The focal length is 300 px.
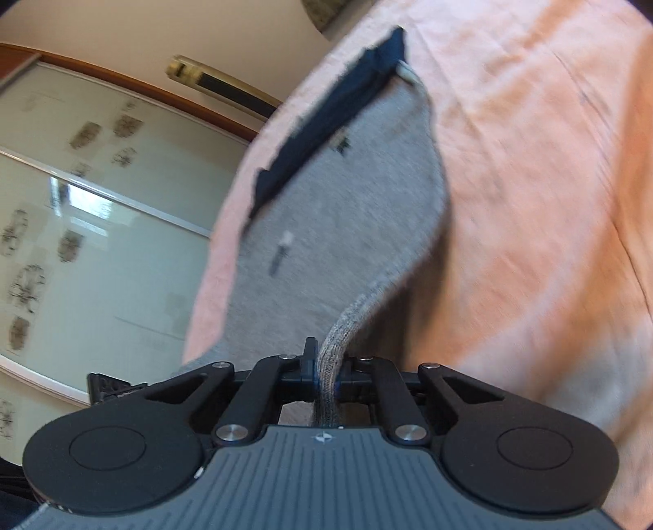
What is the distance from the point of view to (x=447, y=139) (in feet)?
0.644

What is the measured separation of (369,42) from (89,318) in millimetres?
1092

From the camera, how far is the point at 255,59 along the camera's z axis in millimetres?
1196

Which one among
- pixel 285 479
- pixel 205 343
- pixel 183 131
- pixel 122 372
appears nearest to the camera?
pixel 285 479

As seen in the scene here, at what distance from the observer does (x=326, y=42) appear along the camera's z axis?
44.33 inches

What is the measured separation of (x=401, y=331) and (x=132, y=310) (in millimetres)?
1006

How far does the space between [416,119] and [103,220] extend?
1159 mm

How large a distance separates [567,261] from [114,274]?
3.806 feet

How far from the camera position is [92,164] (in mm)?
987

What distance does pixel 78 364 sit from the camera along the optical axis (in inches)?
27.53

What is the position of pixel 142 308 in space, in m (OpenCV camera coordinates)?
(-0.632, 0.125, 0.918)

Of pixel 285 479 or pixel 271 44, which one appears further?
pixel 271 44

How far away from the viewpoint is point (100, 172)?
1.002 metres

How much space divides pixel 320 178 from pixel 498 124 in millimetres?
239

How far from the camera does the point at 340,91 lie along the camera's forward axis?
0.389m

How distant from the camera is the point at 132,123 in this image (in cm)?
119.0

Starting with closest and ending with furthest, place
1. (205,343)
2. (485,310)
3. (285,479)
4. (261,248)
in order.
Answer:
(285,479), (485,310), (261,248), (205,343)

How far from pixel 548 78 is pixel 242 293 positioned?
0.464m

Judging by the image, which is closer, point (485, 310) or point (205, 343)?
point (485, 310)

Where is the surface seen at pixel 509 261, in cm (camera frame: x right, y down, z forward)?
(9.4, -0.6, 13.3)

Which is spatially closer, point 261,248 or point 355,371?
point 355,371

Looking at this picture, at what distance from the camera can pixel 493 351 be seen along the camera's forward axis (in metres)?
0.125

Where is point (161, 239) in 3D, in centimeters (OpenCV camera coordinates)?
(-63.1, -12.8, 106.3)
